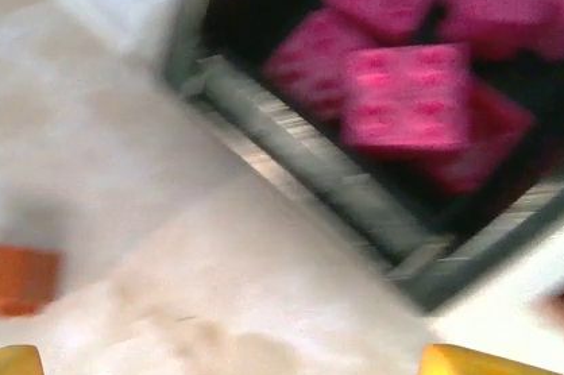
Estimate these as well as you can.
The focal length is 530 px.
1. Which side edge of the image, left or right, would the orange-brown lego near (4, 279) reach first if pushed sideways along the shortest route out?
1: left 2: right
1
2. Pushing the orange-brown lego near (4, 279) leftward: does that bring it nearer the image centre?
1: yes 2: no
2
